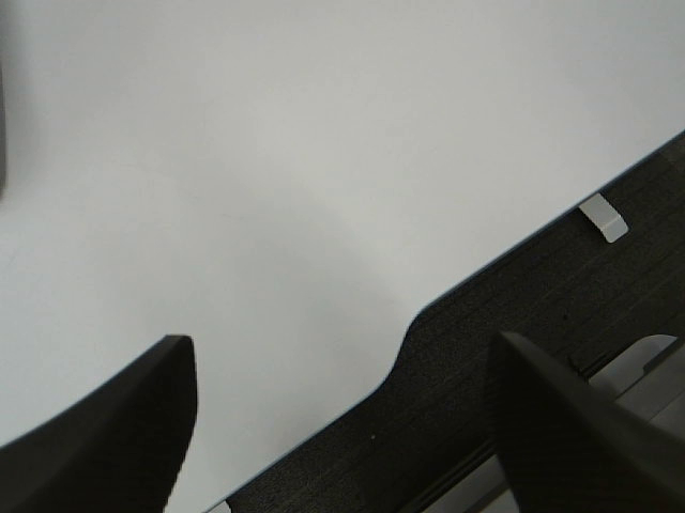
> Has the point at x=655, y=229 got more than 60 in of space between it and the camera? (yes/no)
no
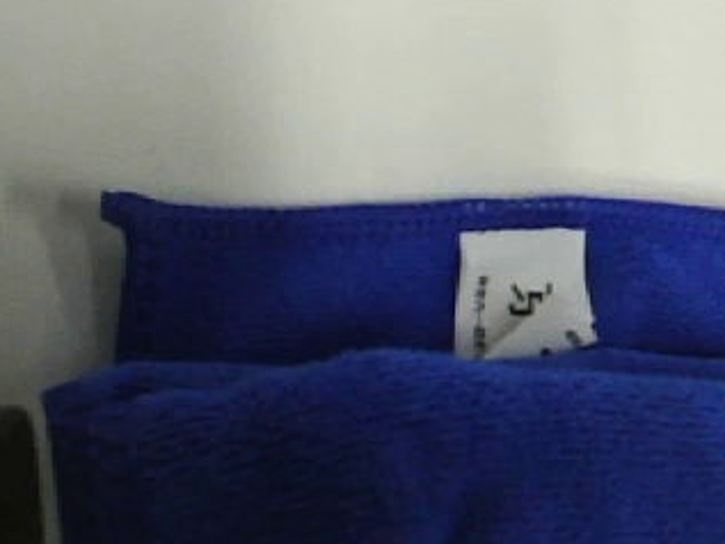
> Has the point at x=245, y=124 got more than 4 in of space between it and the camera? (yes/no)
yes
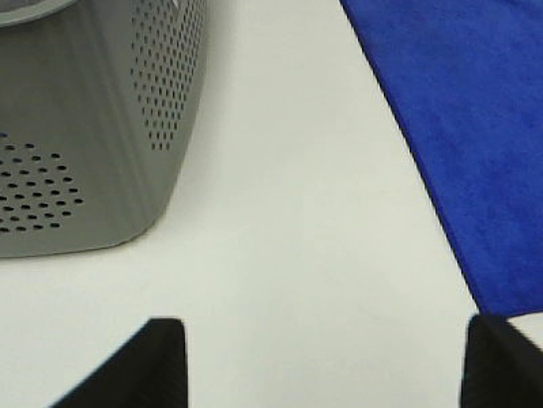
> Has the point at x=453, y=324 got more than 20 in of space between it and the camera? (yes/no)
no
